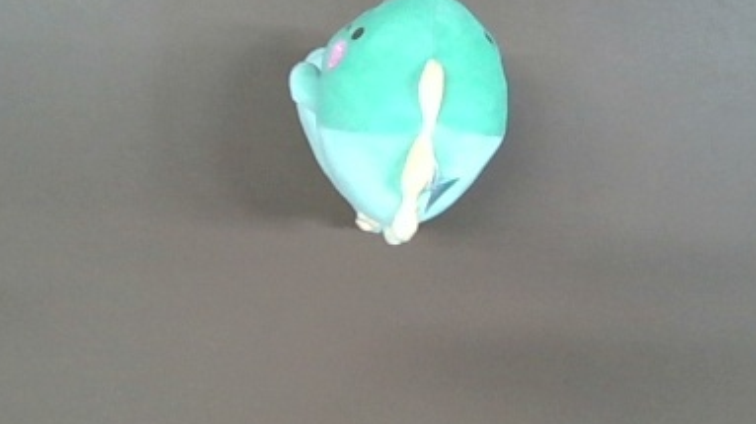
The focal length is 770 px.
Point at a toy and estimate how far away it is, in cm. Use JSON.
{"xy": [401, 115], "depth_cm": 37.9}
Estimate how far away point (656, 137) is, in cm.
57.6
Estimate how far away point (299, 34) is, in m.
0.54
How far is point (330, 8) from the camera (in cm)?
53.7
